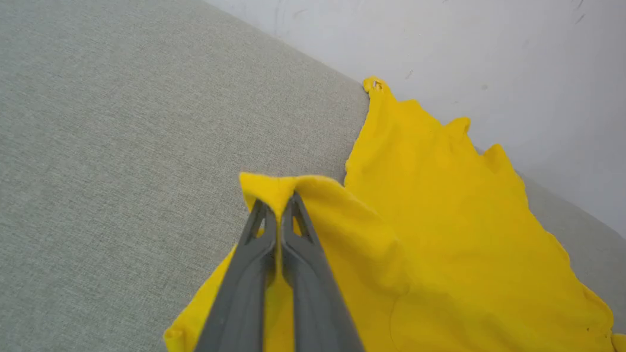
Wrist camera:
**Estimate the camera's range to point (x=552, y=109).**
55 cm

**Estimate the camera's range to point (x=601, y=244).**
45 cm

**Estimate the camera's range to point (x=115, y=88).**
22 cm

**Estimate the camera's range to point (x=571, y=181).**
66 cm

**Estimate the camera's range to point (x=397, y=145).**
32 cm

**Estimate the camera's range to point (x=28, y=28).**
22 cm

